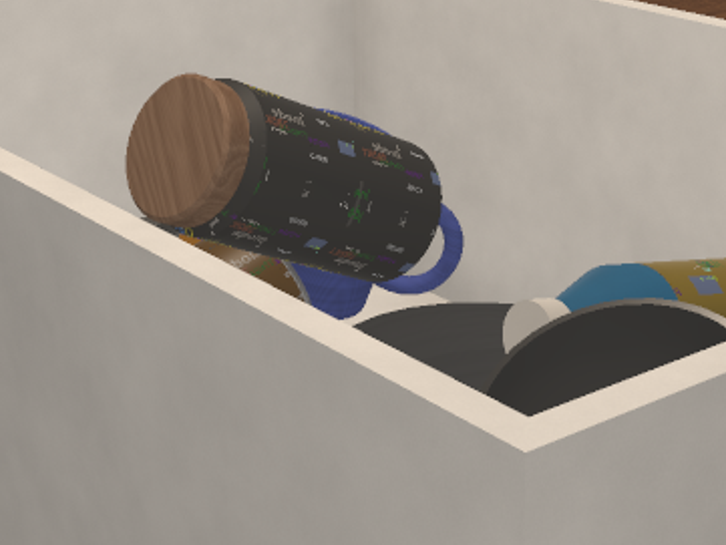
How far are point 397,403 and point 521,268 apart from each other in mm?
560

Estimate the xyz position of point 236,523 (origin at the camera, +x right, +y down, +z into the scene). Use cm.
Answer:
(-4.1, 8.1, 52.2)

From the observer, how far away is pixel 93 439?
0.598 meters

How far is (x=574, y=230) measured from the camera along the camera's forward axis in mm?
937

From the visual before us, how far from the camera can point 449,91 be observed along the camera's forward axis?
99.9 centimetres

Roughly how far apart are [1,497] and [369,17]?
1.543 ft

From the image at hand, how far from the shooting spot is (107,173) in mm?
982

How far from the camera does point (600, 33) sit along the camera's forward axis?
88.2cm

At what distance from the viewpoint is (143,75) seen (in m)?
0.978

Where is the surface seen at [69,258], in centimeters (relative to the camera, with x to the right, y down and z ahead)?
(-10.5, -0.5, 57.8)

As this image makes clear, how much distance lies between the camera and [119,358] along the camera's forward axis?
0.564 m

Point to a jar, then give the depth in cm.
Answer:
(282,179), 66.8 cm

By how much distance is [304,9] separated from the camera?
1.036 meters
